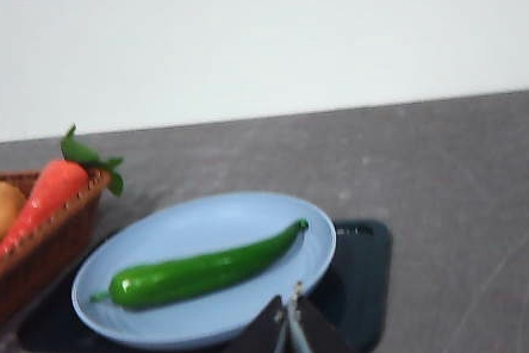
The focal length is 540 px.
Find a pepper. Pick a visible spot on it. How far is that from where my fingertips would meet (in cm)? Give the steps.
Where the fingertips would meet: at (292, 334), depth ≈ 12.3 cm
Pepper: at (205, 268), depth ≈ 39.6 cm
Forward = object depth − fingertip depth = 39.6 − 12.3 = 27.3 cm
Right of the fingertips ≈ -6.2 cm
Down from the fingertips ≈ 1.7 cm
Straight-line distance = √(forward² + right² + down²) = √(27.3² + (-6.2)² + 1.7²) = 28.0 cm
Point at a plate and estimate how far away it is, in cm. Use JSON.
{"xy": [184, 224], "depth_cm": 48.6}
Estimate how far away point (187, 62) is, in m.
0.758
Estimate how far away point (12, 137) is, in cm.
85.2
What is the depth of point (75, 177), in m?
0.490
